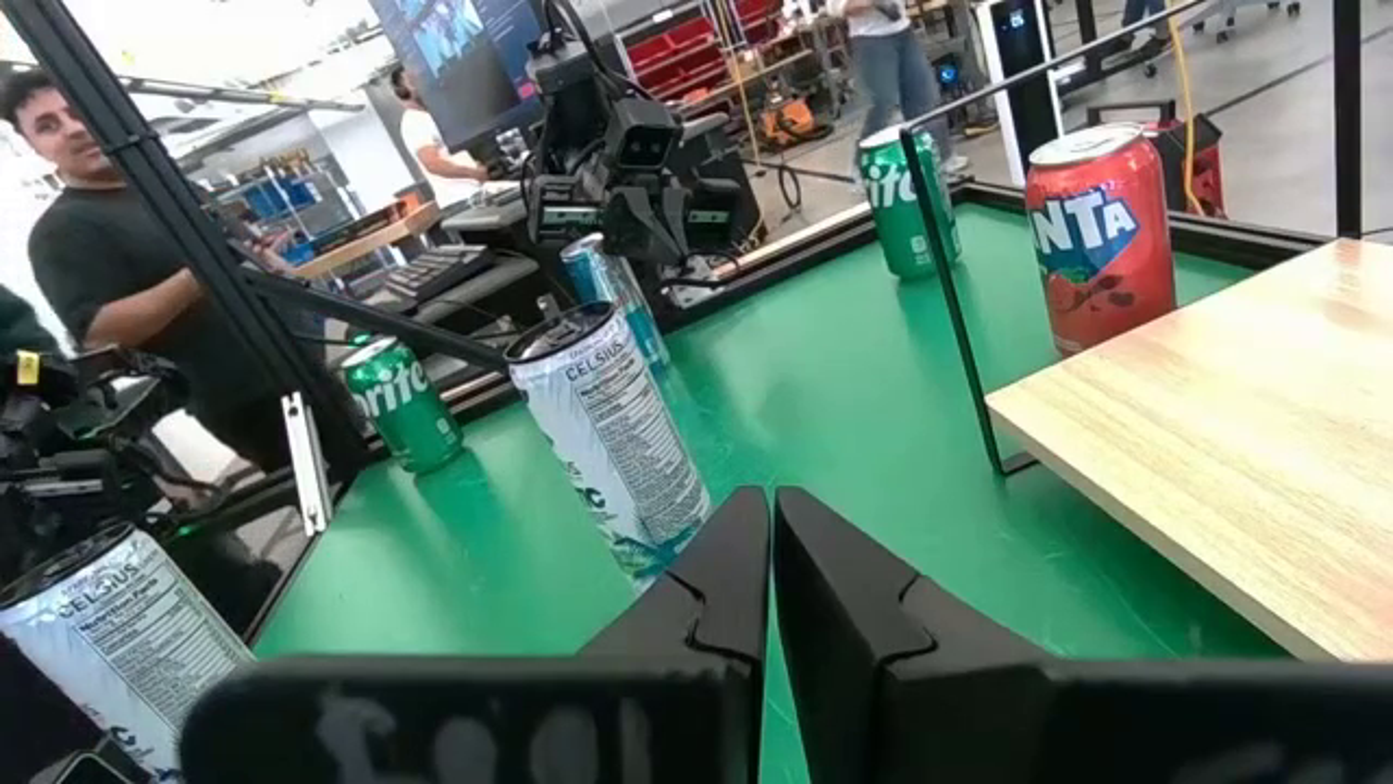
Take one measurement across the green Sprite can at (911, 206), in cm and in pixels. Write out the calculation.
Real size ≈ 12.7 cm
Opposite edges: (890, 129), (931, 274)
Apparent size = √((931 - 890)² + (274 - 129)²) = 151 px
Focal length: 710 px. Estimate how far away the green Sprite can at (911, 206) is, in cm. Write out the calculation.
Distance from the camera = focal length × real size / apparent size = 710 × 12.7 / 151 = 59.7 cm
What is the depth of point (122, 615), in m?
0.294
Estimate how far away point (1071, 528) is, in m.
0.311
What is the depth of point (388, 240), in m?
2.608
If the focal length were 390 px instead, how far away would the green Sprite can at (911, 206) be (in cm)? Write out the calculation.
Distance from the camera = focal length × real size / apparent size = 390 × 12.7 / 151 = 32.8 cm
